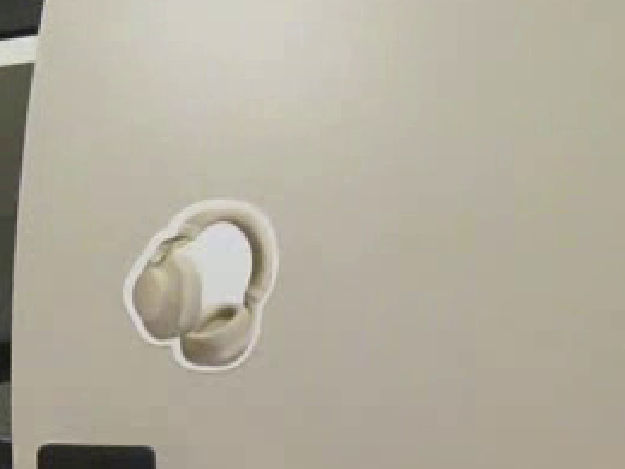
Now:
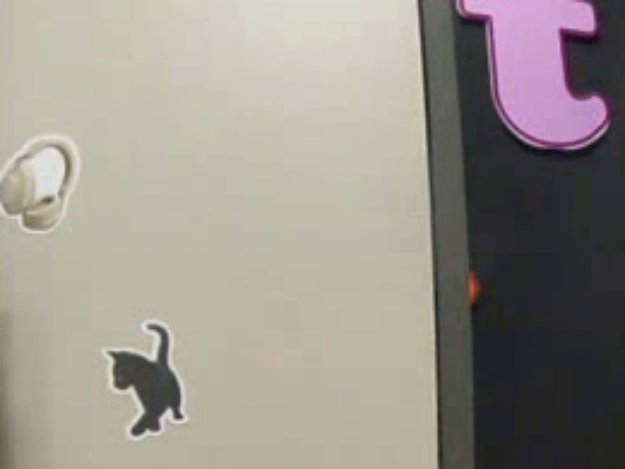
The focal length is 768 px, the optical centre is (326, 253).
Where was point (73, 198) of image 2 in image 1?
[272, 289]
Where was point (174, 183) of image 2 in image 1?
[440, 281]
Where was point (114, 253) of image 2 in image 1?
[352, 394]
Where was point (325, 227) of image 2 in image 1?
out of view
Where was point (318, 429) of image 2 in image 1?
out of view
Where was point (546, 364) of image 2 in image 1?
out of view
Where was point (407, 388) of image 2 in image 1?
out of view
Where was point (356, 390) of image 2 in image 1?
out of view
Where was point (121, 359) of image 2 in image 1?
out of view
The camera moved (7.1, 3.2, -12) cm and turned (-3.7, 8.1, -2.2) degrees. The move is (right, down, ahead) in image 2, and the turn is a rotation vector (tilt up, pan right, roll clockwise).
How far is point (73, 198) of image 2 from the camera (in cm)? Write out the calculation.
Same point in image 1: (272, 289)
Lens distortion: too large to triangulate
Depth by eye: about 34.2 cm
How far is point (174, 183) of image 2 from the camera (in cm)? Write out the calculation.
Same point in image 1: (440, 281)
Lens distortion: too large to triangulate
Depth by eye: about 34.7 cm
